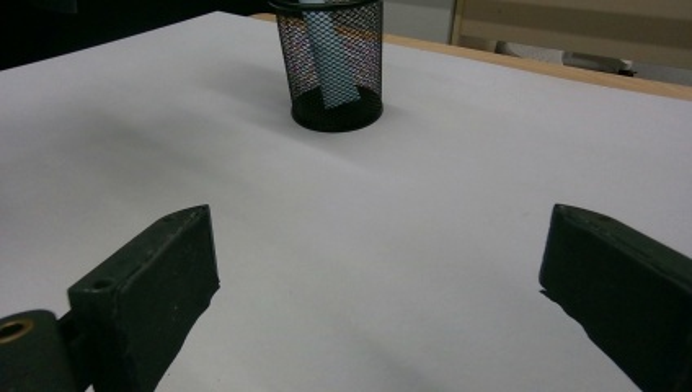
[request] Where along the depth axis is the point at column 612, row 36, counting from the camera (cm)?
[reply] Somewhere near 113.7 cm.
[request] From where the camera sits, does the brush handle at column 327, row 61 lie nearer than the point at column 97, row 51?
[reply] Yes
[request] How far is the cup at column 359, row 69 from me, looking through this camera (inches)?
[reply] Its depth is about 10.6 in.
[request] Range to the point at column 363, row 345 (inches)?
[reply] I'd estimate 6.2 in.
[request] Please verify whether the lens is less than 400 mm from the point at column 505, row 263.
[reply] Yes
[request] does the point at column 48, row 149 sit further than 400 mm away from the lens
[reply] No
